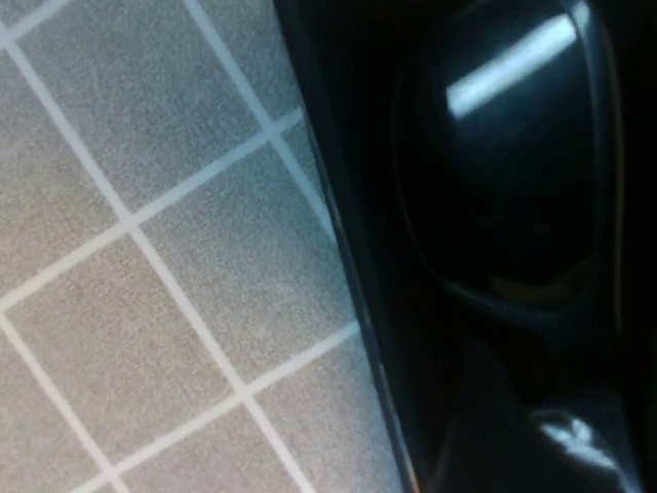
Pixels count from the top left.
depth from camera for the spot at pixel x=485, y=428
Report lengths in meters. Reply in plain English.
The camera sees the spot at pixel x=485, y=428 at a depth of 0.081 meters.
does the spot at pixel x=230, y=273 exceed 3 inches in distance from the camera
yes
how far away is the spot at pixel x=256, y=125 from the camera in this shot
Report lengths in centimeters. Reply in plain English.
The camera sees the spot at pixel x=256, y=125 at a depth of 13.5 centimeters.
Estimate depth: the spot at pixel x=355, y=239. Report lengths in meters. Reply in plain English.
Measured from the camera, the spot at pixel x=355, y=239 is 0.129 meters away.
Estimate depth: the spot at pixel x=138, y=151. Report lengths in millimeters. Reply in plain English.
The distance from the camera to the spot at pixel x=138, y=151 is 139 millimeters.
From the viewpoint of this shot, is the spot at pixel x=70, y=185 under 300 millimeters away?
yes
